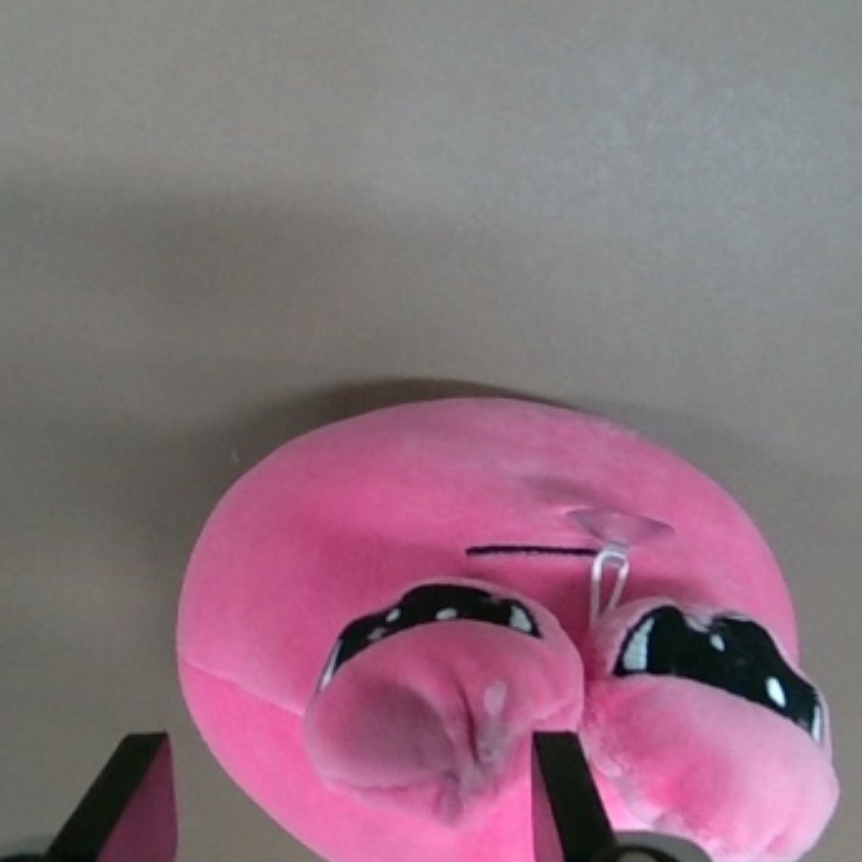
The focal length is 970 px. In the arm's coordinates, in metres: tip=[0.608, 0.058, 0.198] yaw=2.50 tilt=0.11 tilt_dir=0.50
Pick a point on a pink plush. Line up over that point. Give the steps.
Pink plush: at (394, 612)
Going straight down, the gripper lands at: (360, 716)
Gap right in the picture ≈ 0.005 m
Gap up in the picture ≈ 0.011 m
Picture right, in the arm's axes = (cos(yaw), sin(yaw)) = (cos(2.50), sin(2.50)) = (-0.801, 0.598)
Picture up, in the arm's axes = (-sin(yaw), cos(yaw)) = (-0.598, -0.801)
Move = gap right × picture right + gap up × picture up = 0.005 × (-0.801, 0.598) + 0.011 × (-0.598, -0.801) = (-0.011, -0.006) m
New position = tip + move = (0.608, 0.058) + (-0.011, -0.006) = (0.597, 0.052) m
Length of the move = √((-0.011)² + (-0.006)²) = 0.013 m
Lined up already (within 0.02 m)? 0.013 < 0.02, so yes
